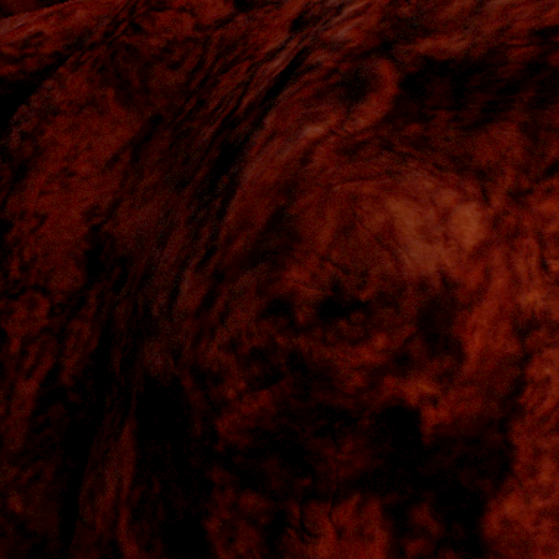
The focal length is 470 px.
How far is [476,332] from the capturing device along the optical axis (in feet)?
4.24

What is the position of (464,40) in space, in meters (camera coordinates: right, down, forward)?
(0.64, -0.84, 1.93)

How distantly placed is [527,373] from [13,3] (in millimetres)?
6201

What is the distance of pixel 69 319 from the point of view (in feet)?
7.08

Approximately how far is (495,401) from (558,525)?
1.41ft

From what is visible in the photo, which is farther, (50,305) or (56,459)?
(50,305)

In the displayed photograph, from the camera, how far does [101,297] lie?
212cm

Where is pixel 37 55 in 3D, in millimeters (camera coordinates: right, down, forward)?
(-1596, -1448, 3087)

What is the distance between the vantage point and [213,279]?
1.49m

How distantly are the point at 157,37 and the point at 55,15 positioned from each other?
3.77 feet

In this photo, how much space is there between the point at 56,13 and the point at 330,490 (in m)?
3.56

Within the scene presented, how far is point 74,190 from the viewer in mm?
2314

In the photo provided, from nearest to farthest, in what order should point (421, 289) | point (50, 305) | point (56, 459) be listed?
point (421, 289) → point (56, 459) → point (50, 305)

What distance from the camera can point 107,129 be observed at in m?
2.46

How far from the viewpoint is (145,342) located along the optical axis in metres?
1.67

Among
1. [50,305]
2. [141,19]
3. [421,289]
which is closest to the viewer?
[421,289]

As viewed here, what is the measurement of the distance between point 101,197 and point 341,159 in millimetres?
1363

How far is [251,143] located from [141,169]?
2.70 ft

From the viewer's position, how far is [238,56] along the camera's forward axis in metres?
2.58

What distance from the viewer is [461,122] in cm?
164

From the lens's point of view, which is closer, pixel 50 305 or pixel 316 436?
pixel 316 436

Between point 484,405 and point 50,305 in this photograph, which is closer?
point 484,405

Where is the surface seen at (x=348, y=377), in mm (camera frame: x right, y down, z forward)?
(178, 271, 1274)
